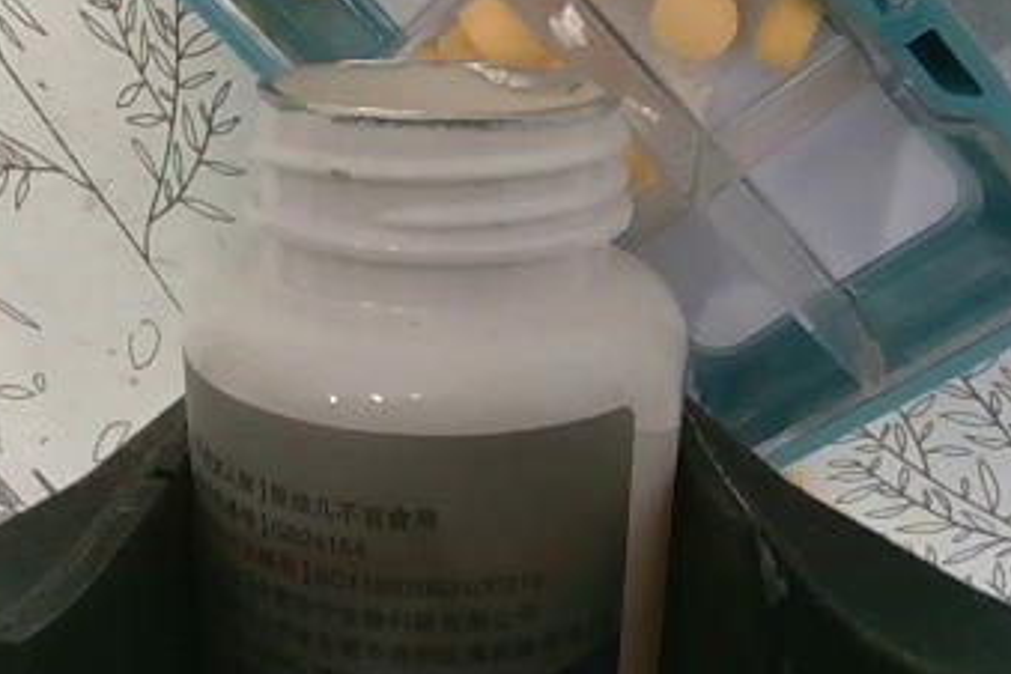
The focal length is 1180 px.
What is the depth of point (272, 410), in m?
0.101
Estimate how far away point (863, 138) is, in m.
0.149
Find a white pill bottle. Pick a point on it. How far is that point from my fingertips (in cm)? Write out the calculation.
Where the fingertips would meet: at (440, 414), depth: about 14.9 cm
White pill bottle: at (433, 371), depth: about 9.8 cm
Ahead = object depth - fingertip depth = 9.8 - 14.9 = -5.1 cm
Right of the fingertips: about 0.0 cm
Down from the fingertips: about -1.0 cm
Total distance = sqrt(ahead^2 + right^2 + down^2) = sqrt((-5.1)^2 + 0.0^2 + (-1.0)^2) = 5.2 cm
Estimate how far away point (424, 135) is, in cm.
9.7
